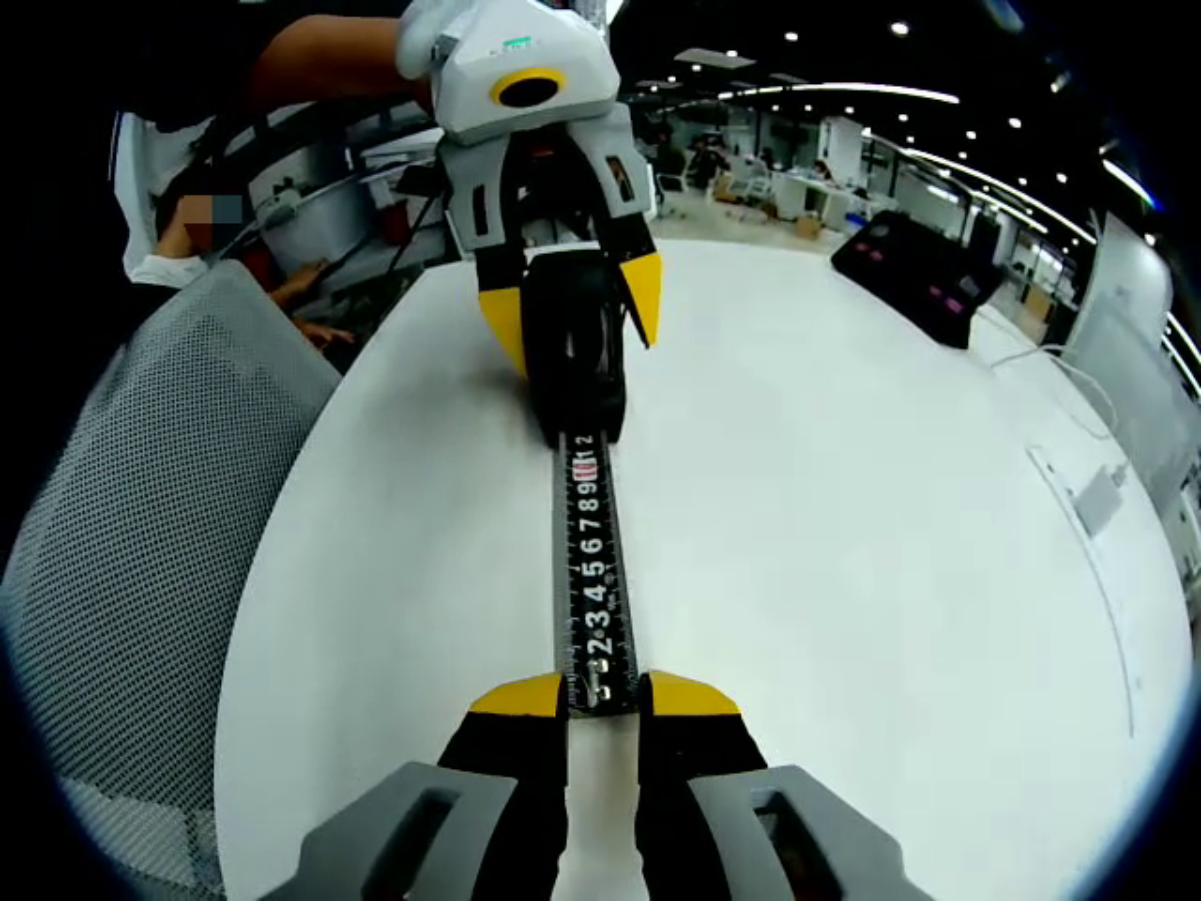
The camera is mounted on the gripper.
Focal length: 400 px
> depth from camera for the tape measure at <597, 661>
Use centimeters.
12
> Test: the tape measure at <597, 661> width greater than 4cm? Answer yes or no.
no
